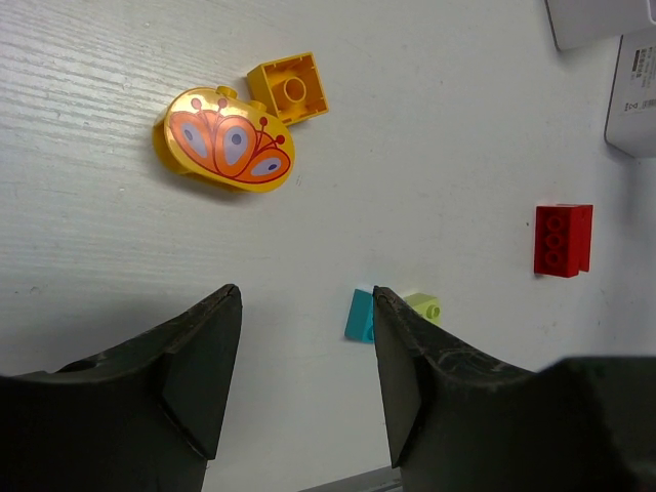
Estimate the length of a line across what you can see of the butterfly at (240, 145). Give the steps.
Actual size ≈ 6.0 cm
Edges: (170, 115), (290, 167)
Apparent size = √((290 − 170)² + (167 − 115)²) = 131 px
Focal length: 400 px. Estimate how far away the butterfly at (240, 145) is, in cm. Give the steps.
Depth = focal length × actual size / apparent size = 400 × 6.0 / 131 = 18.3 cm
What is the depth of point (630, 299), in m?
0.504
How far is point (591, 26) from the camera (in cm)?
33.1
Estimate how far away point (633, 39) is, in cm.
41.0
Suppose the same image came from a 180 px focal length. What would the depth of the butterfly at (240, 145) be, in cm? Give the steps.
Depth = focal length × actual size / apparent size = 180 × 6.0 / 131 = 8.2 cm
